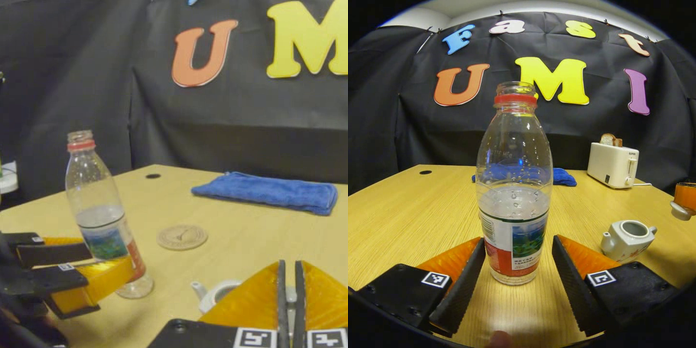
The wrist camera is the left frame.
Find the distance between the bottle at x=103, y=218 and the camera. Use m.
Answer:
0.266 meters.
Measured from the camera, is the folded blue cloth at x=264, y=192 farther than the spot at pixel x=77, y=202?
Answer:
yep
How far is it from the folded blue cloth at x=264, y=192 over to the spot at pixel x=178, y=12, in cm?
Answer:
About 117.5 centimeters apart.
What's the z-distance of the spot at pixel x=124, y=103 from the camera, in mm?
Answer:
Estimated at 1417 millimeters.
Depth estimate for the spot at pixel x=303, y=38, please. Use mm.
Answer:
Close to 632 millimeters.
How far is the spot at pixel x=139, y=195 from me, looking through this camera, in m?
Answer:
About 0.775 meters.
